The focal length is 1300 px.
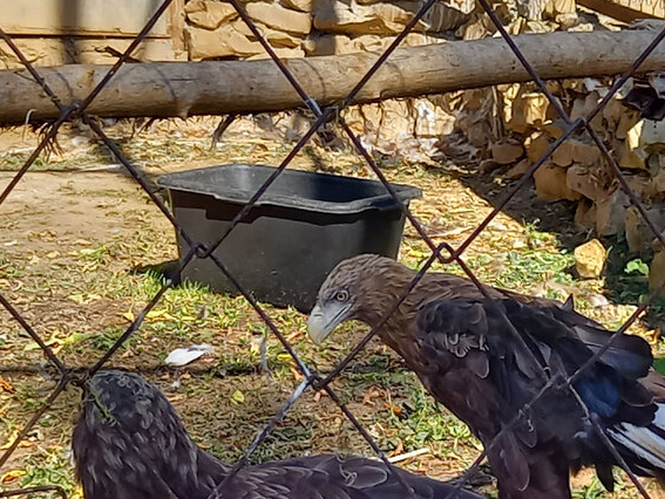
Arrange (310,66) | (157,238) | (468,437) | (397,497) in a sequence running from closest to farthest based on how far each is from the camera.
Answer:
(310,66)
(397,497)
(468,437)
(157,238)

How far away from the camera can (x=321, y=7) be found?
9664 mm

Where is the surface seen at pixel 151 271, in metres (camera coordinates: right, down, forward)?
(-0.85, 0.10, 6.14)

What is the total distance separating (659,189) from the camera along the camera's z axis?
247 inches

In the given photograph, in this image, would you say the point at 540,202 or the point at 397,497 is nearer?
the point at 397,497

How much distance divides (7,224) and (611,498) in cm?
395

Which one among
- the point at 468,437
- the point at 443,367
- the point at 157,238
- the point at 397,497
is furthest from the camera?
the point at 157,238

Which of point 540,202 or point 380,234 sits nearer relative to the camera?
point 380,234

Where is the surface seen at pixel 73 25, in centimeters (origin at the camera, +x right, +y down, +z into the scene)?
(-184, -159, 937)

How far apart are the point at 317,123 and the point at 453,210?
5990 millimetres

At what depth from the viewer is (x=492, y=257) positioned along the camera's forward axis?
259 inches

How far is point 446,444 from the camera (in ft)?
14.3

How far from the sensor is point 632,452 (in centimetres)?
369

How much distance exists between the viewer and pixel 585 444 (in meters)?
3.66

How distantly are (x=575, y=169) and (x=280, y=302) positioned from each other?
7.55ft

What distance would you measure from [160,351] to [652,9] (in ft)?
9.87

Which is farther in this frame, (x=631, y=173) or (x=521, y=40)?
(x=631, y=173)

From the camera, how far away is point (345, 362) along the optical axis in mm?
1807

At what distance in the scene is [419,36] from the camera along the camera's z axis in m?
9.45

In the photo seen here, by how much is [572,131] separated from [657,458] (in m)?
2.14

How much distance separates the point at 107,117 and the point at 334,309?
2.72 m

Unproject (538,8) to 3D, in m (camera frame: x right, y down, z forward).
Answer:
(1.29, -1.50, 8.20)

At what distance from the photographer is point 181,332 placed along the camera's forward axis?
5.34 m
